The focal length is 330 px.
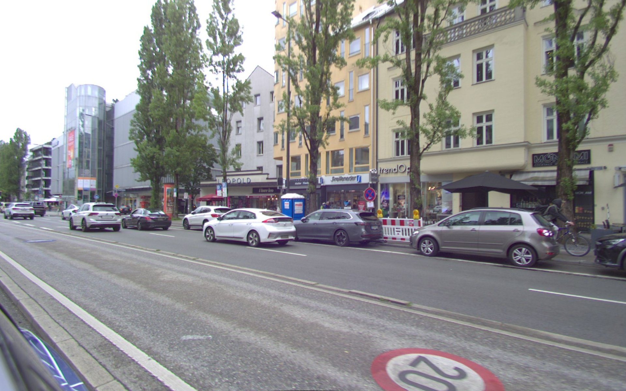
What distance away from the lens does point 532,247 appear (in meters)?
8.68

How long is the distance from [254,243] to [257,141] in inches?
1320

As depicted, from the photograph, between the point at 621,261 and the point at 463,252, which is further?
the point at 463,252

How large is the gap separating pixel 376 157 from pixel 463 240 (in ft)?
51.6

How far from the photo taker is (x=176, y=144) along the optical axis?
113ft

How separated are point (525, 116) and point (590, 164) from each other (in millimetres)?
3859

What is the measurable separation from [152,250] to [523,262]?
34.7 feet

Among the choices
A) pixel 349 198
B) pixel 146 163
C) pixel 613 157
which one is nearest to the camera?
pixel 613 157

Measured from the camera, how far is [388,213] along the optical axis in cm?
2429

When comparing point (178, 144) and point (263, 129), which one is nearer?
point (178, 144)

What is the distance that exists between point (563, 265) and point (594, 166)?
10907mm

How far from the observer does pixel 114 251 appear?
30.7ft

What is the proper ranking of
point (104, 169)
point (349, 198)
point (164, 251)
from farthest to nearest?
point (104, 169), point (349, 198), point (164, 251)

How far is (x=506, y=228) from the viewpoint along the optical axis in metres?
9.05

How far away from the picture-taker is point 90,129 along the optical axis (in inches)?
2373

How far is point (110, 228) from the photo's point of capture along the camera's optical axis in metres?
17.9

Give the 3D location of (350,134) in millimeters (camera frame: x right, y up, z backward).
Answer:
(3528, 4817, -26734)

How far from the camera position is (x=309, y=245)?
1334 cm

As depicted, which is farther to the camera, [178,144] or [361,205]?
[178,144]

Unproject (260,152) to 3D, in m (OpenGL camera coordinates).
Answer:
(-7.07, 6.15, -48.52)

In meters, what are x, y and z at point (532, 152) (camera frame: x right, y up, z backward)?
(12.59, 2.25, -18.23)

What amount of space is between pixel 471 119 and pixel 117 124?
63.3 m

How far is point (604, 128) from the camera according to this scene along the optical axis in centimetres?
1616
